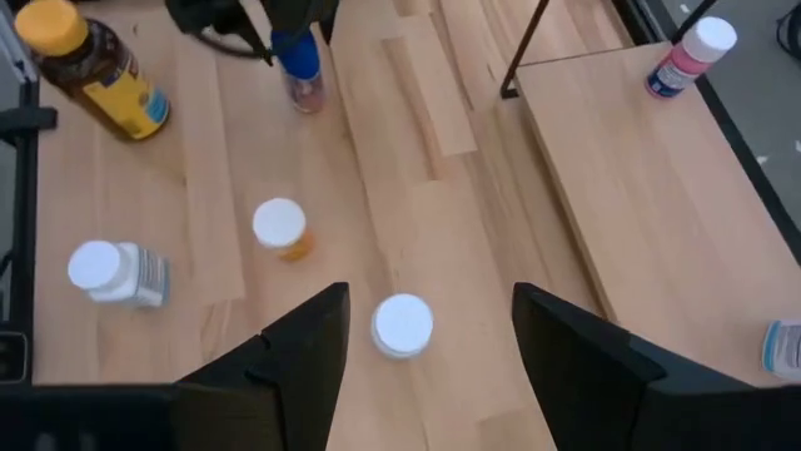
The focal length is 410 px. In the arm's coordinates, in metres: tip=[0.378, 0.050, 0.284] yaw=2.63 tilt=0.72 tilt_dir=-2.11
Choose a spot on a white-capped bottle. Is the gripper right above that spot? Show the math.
White-capped bottle: at (403, 325)
Spot straight below the gripper: (405, 351)
Gap right in the image ≈ -0.001 m
Gap up in the image ≈ 0.020 m
Image right, in the arm's axes = (cos(yaw), sin(yaw)) = (cos(2.63), sin(2.63)) = (-0.872, 0.490)
Image up, in the arm's axes = (-sin(yaw), cos(yaw)) = (-0.490, -0.872)
Move = gap right * image right + gap up * image up = -0.001 * (-0.872, 0.490) + 0.020 * (-0.490, -0.872) = (-0.009, -0.018) m
Goal = tip + move = (0.378, 0.050) + (-0.009, -0.018) = (0.369, 0.032) m
Distance to move = sqrt((-0.009)^2 + (-0.018)^2) = 0.02012 m
Lined up (within 0.02 m)? 0.02012 >= 0.02, so no
